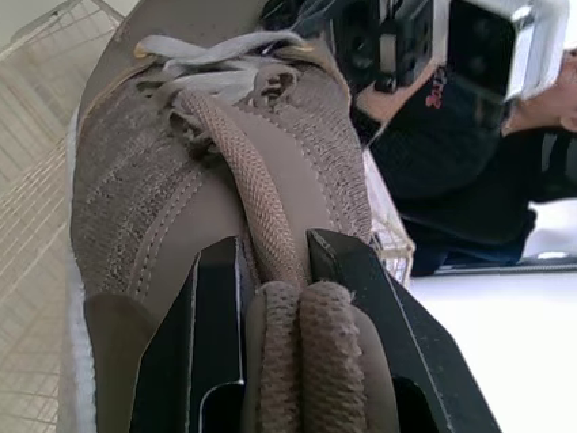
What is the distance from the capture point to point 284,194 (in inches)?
4.15

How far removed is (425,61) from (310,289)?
20.9 cm

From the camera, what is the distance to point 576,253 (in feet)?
3.709

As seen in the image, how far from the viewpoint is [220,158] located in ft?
0.382

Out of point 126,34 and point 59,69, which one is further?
point 59,69

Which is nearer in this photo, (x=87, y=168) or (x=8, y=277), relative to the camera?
(x=87, y=168)

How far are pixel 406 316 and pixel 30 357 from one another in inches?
13.91

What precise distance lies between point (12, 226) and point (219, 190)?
0.985ft

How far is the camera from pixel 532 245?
1168 mm

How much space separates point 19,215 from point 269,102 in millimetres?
285

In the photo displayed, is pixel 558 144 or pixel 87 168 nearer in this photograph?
pixel 87 168

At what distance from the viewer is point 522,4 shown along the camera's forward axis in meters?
0.229

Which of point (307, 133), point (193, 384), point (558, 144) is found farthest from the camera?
point (558, 144)

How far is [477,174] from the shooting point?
1082 mm

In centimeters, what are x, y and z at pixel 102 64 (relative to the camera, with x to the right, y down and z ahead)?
(-6.5, -5.3, 18.3)

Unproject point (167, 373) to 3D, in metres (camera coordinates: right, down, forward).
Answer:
(-0.015, 0.019, 0.063)

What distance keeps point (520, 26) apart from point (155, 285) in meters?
0.197

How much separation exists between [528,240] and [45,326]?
3.463 ft

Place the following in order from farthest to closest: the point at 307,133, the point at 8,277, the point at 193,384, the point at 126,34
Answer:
the point at 8,277, the point at 126,34, the point at 307,133, the point at 193,384

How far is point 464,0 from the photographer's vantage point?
238 millimetres

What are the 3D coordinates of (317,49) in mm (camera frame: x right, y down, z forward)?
(9, -56, 183)

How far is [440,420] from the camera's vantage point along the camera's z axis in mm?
59

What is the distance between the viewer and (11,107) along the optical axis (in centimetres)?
36.0
